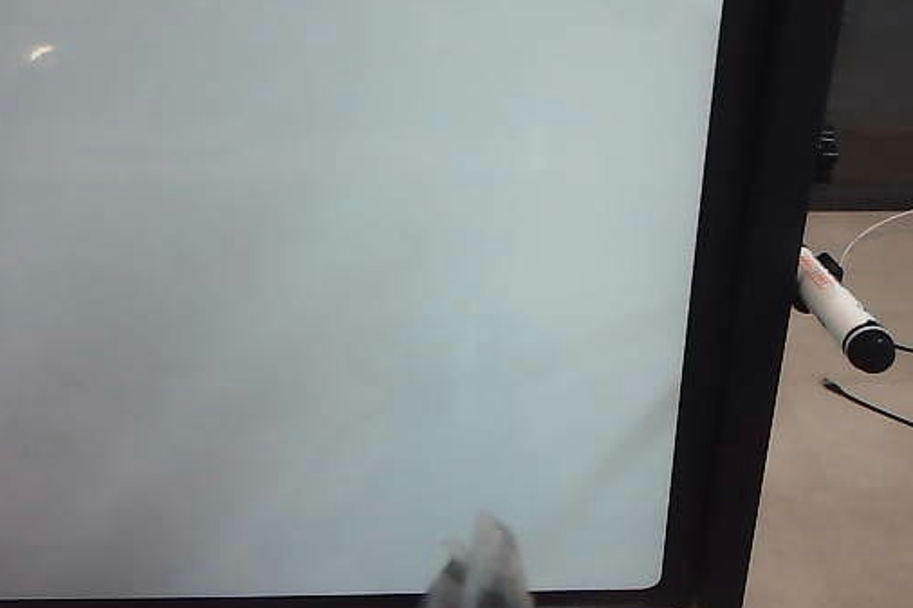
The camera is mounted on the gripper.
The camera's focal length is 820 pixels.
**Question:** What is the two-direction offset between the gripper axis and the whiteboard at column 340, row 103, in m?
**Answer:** 0.069 metres left, 0.024 metres down.

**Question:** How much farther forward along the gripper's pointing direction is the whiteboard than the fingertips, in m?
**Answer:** Approx. 0.210 metres.

